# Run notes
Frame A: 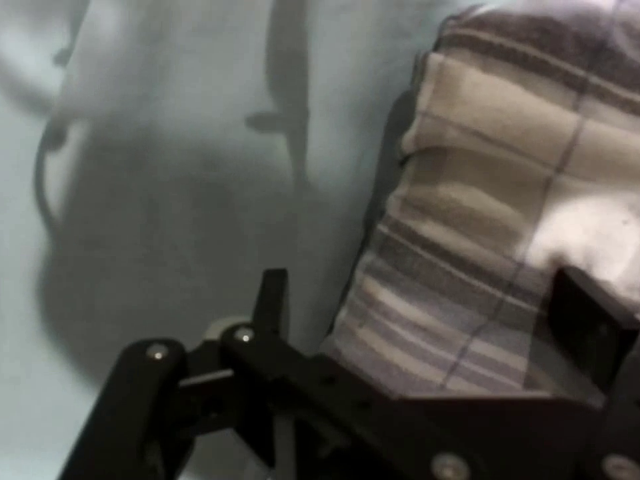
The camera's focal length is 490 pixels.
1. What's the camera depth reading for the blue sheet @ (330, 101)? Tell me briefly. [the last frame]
Along the camera's viewing axis, the blue sheet @ (330, 101) is 7.2 in out.
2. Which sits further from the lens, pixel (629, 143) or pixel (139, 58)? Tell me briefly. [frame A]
Of pixel (139, 58) and pixel (629, 143), the more remote from the camera is pixel (139, 58).
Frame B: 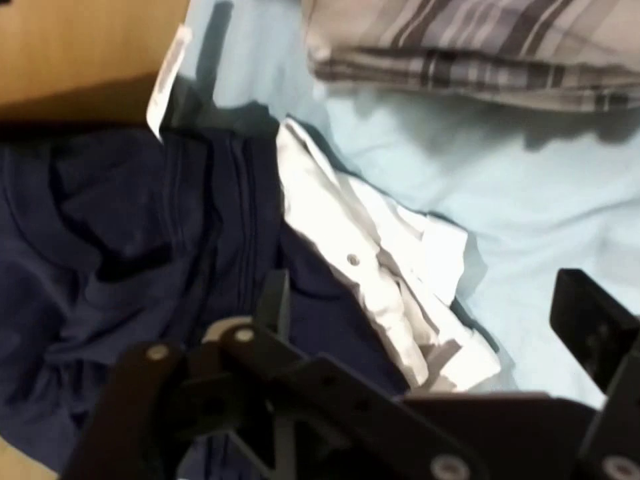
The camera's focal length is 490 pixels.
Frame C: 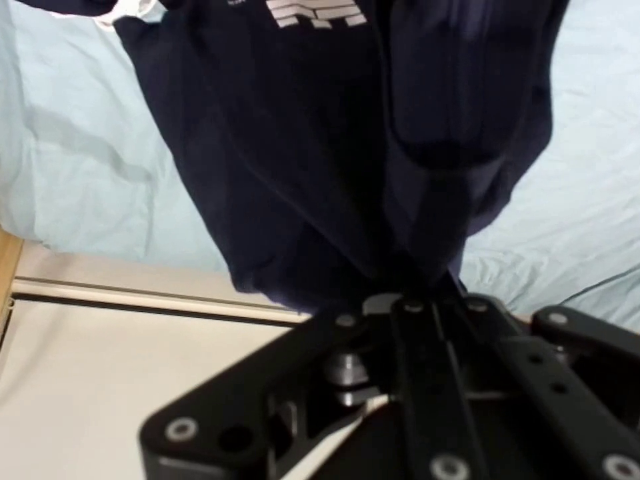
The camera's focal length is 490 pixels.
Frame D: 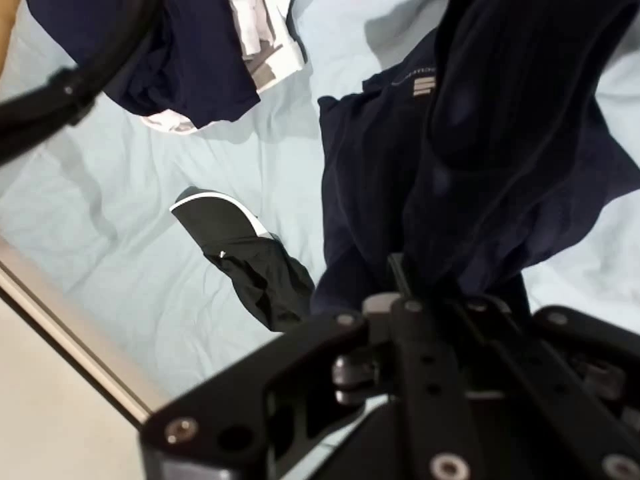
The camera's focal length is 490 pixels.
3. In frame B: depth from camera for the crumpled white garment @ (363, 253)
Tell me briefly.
The crumpled white garment @ (363, 253) is at a depth of 11.9 in.
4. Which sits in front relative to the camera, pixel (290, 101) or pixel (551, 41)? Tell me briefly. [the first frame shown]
Out of pixel (290, 101) and pixel (551, 41), closest to the camera is pixel (551, 41).
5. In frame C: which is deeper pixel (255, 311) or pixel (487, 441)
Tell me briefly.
Measured from the camera, the farther of pixel (255, 311) and pixel (487, 441) is pixel (255, 311).
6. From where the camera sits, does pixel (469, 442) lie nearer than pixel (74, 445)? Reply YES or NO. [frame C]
YES.
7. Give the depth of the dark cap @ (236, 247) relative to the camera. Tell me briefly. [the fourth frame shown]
The range from the camera to the dark cap @ (236, 247) is 28.5 in.
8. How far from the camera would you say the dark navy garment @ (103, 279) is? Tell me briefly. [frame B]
The camera is separated from the dark navy garment @ (103, 279) by 10.6 in.
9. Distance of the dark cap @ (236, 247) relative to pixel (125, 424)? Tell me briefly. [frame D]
The straight-line distance between pixel (125, 424) and the dark cap @ (236, 247) is 49.5 in.
